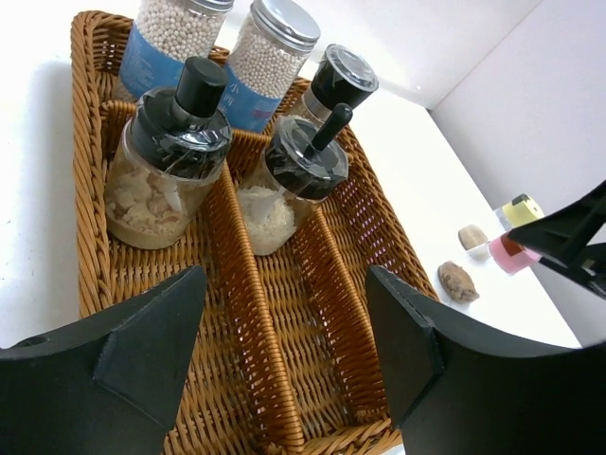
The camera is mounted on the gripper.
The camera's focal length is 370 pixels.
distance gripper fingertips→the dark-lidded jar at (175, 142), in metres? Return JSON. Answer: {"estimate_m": 0.107}
